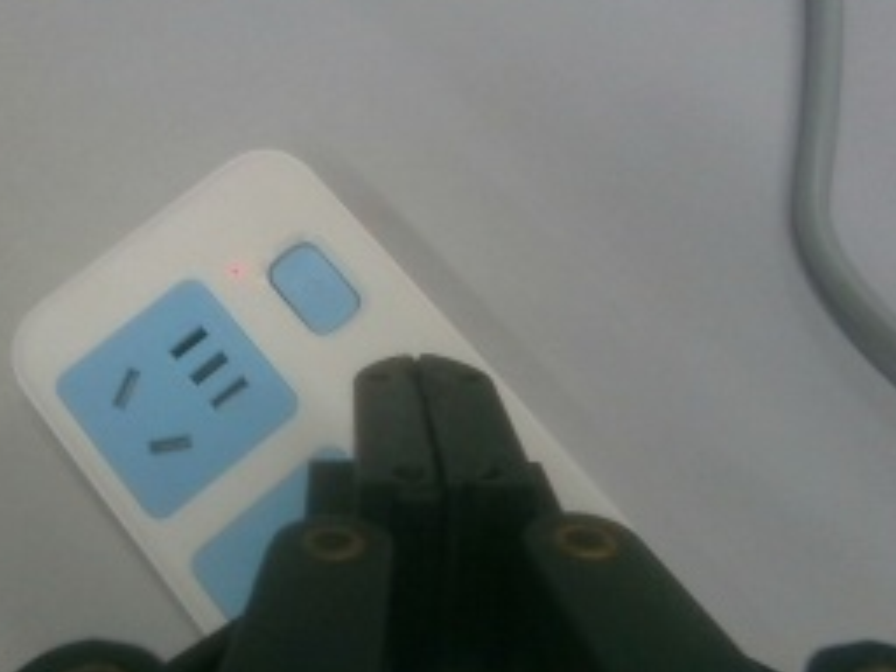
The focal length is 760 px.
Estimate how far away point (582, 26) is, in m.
0.19
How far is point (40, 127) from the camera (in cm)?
18.5
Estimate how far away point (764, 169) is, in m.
0.18
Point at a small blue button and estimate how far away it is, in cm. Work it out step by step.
Pixel: (309, 285)
Endpoints: (281, 257), (346, 321)
Apparent size = √((346 − 281)² + (321 − 257)²) = 91 px
True size ≈ 1.8 cm
Distance = focal length × true size ÷ apparent size = 760 × 1.8 ÷ 91 = 15.0 cm
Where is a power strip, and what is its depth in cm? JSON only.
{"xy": [194, 351], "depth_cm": 14.3}
